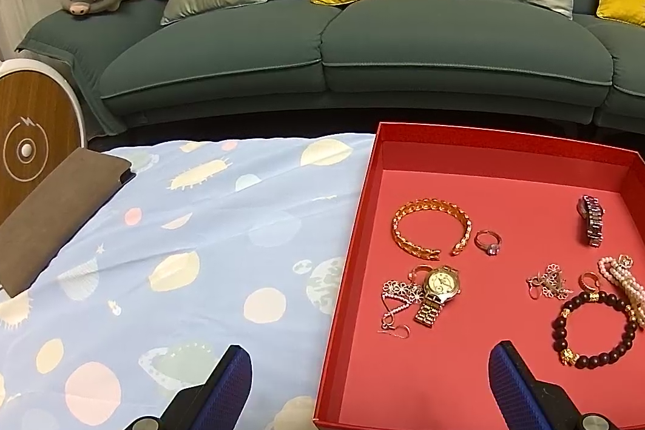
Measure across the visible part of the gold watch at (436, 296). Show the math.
Real size ≈ 4.1 cm
Edge pixels: (422, 324), (451, 267)
Apparent size = √((451 − 422)² + (324 − 267)²) = 64 px
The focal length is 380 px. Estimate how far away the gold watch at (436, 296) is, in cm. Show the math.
Depth = focal length × real size ÷ apparent size = 380 × 4.1 ÷ 64 = 24.3 cm
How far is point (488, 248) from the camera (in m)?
0.265
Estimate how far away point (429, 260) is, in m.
0.263
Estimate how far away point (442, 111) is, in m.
0.938
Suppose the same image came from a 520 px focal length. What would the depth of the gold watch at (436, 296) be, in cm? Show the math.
Depth = focal length × real size ÷ apparent size = 520 × 4.1 ÷ 64 = 33.3 cm
